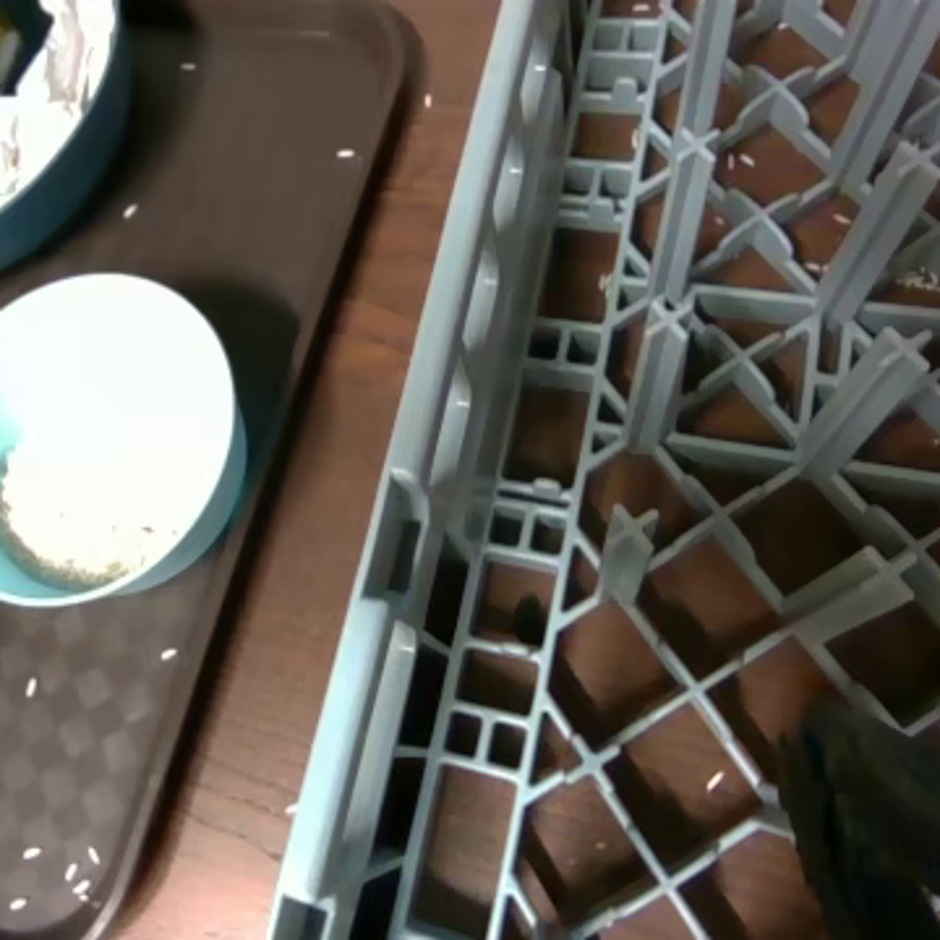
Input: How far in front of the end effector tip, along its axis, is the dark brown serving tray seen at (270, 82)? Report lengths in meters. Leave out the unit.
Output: 0.344
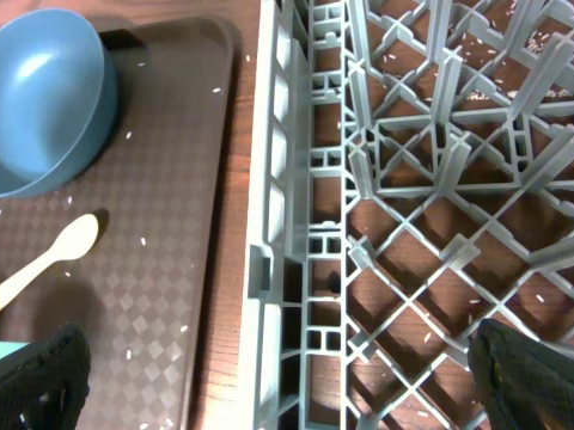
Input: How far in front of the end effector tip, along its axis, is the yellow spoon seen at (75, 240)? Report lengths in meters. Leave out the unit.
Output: 0.246
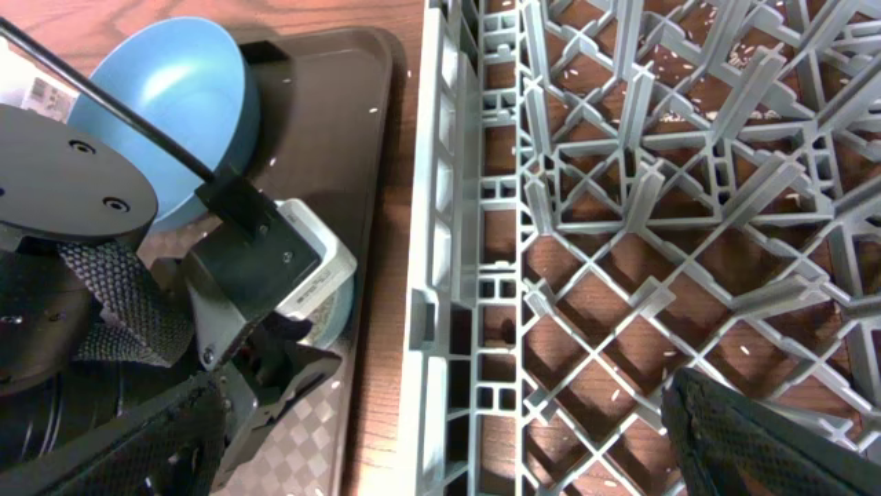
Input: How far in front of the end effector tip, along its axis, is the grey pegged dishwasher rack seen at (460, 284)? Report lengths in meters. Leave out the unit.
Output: 0.159
